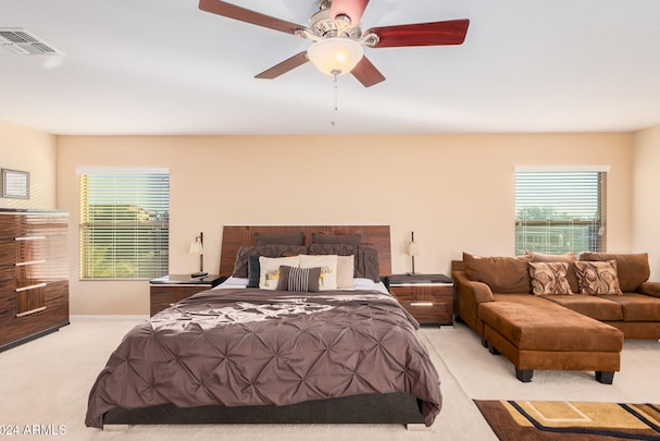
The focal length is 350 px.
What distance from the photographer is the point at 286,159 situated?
4809 millimetres

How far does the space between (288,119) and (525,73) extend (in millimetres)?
2389

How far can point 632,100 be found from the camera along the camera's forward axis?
338 cm

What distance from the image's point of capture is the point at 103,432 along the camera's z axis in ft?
7.59

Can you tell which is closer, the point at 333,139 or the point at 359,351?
the point at 359,351

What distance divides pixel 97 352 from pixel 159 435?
75.5 inches

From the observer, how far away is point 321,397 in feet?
7.39

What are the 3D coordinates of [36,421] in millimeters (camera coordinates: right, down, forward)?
(-2000, 1371, 2461)

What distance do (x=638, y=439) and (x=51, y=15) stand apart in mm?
4301

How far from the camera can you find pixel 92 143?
4.87 meters

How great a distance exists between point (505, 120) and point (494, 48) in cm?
192

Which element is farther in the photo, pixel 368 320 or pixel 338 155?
pixel 338 155

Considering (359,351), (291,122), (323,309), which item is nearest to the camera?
(359,351)

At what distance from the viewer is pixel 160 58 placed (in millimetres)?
2536

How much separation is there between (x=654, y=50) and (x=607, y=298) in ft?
8.38

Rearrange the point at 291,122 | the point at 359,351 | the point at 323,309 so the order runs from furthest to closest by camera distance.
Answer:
the point at 291,122
the point at 323,309
the point at 359,351

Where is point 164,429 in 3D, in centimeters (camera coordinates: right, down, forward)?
(-108, 136, 234)

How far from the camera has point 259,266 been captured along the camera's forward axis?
3.98m

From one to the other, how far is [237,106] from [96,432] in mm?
2885

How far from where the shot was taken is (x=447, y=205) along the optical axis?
15.6ft

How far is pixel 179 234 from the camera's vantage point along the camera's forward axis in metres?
4.84

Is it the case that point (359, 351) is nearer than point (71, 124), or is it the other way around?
point (359, 351)

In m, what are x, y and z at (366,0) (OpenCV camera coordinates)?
(0.16, -0.94, 1.51)
